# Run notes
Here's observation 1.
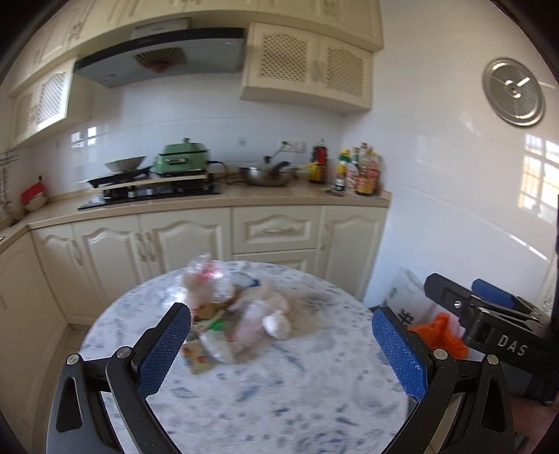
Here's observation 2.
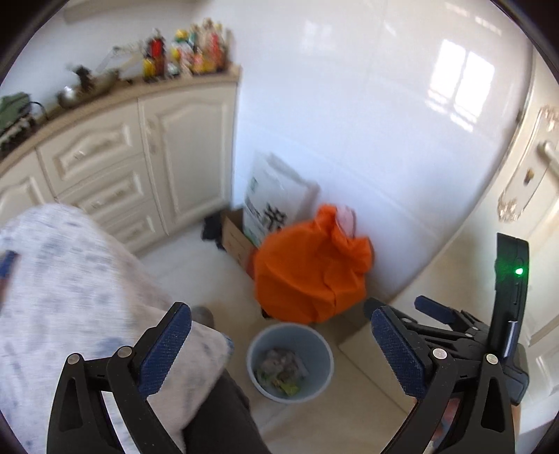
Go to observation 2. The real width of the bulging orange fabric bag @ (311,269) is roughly 38.0 centimeters.
